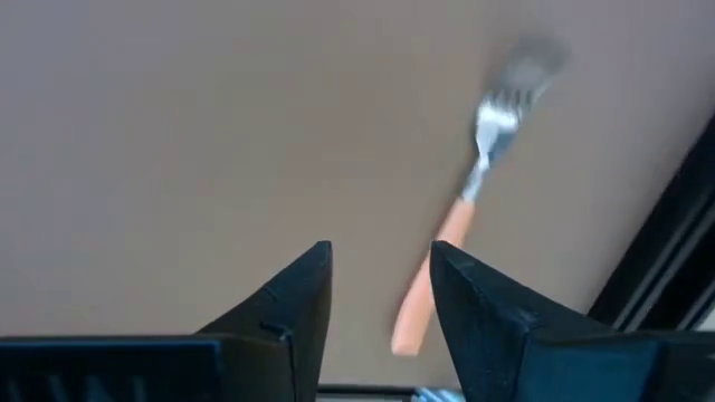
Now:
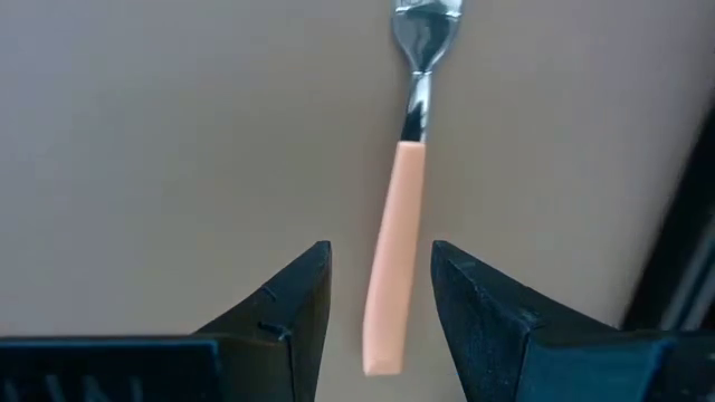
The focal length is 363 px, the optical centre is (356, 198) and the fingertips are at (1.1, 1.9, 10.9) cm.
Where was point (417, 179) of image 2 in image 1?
[464, 224]
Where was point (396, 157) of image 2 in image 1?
[451, 210]
